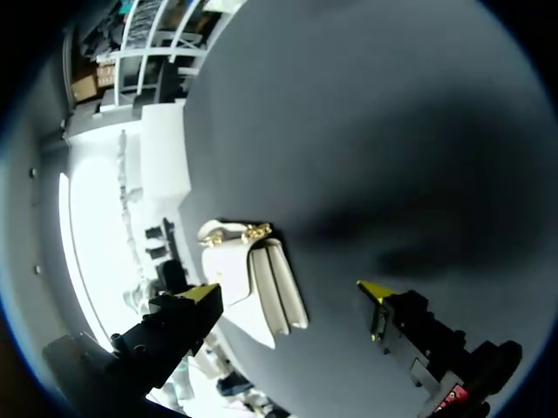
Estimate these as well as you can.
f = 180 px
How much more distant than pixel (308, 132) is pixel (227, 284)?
6.9 centimeters
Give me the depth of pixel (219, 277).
25.1 centimeters
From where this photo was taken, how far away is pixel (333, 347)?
18.8 centimeters
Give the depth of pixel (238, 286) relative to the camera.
20.0 centimeters
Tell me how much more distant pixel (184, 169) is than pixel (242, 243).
25.6 centimeters
